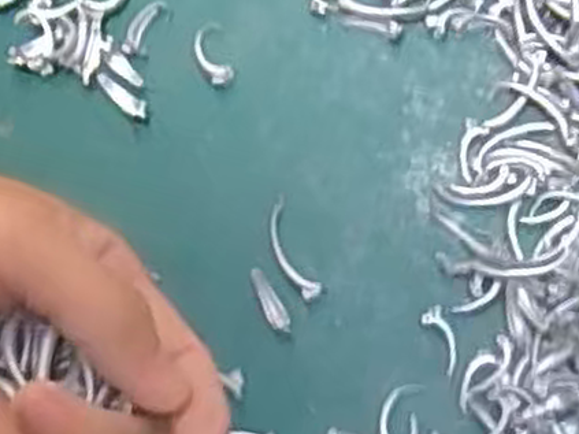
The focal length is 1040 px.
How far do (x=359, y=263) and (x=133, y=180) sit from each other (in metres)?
0.078

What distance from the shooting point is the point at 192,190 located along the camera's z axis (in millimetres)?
332

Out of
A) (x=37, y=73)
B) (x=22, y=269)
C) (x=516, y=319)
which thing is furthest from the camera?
(x=37, y=73)

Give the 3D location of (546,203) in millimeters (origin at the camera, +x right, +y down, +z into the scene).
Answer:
(80, -4, 318)

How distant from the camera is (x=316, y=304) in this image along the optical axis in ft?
1.041

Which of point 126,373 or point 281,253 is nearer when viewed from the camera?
point 126,373

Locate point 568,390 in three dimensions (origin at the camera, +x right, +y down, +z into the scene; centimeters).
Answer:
(8.0, 5.0, 29.6)

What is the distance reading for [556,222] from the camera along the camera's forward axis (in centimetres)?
31.7

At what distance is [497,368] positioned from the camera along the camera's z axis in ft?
0.997

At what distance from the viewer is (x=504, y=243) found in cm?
31.6

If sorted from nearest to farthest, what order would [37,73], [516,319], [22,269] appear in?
[22,269]
[516,319]
[37,73]

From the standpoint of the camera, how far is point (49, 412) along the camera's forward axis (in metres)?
0.233

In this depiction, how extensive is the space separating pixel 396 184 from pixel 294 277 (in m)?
0.044

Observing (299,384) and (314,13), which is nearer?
(299,384)

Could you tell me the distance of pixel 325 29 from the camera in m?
0.343

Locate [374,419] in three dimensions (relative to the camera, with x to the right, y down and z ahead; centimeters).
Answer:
(2.5, 5.9, 30.4)

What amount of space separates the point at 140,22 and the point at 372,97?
8.1cm

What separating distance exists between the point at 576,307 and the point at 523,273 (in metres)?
0.019

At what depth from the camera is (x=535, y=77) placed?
33.1cm

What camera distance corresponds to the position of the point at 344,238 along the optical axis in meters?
0.322

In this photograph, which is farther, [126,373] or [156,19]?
[156,19]

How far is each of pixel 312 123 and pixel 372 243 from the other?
0.045 metres

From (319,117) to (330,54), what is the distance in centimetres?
2.2
